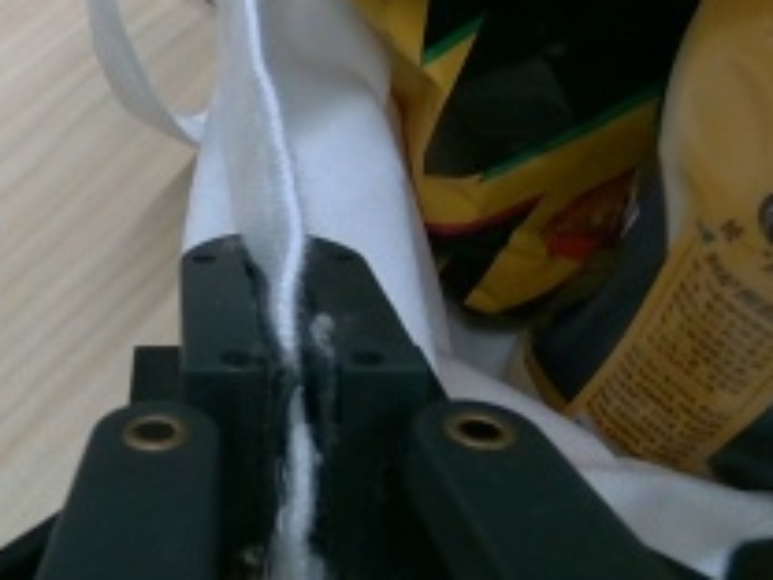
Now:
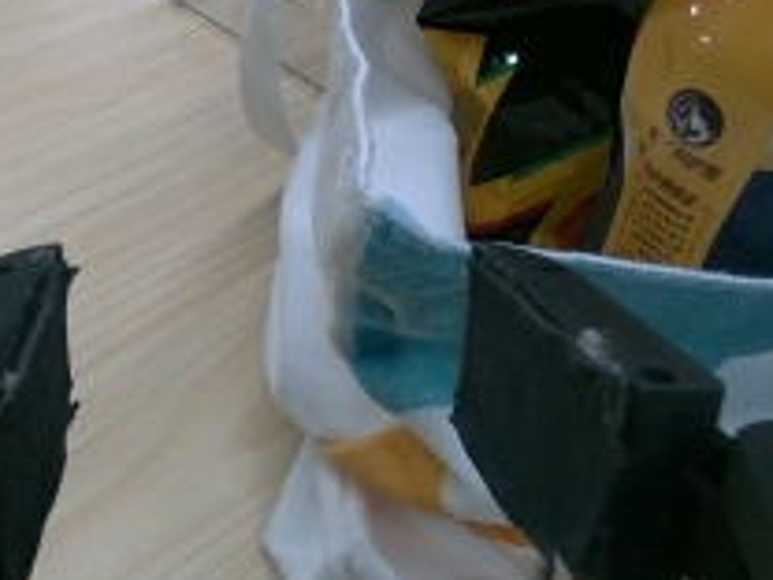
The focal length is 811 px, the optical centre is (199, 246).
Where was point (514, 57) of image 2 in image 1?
[476, 21]
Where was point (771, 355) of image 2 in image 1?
out of view
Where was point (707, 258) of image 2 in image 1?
out of view
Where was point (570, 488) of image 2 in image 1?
on the gripper
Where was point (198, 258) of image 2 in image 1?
[97, 289]
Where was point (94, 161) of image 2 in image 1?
out of view
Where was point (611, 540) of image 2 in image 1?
on the gripper
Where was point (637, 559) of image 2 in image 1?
on the gripper
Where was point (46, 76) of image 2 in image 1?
out of view
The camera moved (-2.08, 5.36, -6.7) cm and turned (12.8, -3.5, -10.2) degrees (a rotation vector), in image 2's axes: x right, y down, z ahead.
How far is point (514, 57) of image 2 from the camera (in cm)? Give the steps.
Same point in image 1: (476, 21)
Lens distortion: small
With the camera's turn undone = (476, 21) rotated by (-12.8, 3.5, 10.2) degrees = (543, 260)
Disparity in y = 260 - 57 = 203 px
Pixels from centre = 260 - 246 = 14 px
Depth = (focal length · move down - pixels from centre · move ahead) / disparity = (811 · 5.36 - 14 · (-6.7)) / 203 = (4346.96 - (-93.8)) / 203 = 4440.76 / 203 = 21.9 cm
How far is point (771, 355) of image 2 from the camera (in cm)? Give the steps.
Same point in image 1: out of view, so can't triangulate
Estimated depth ≈ 14.5 cm
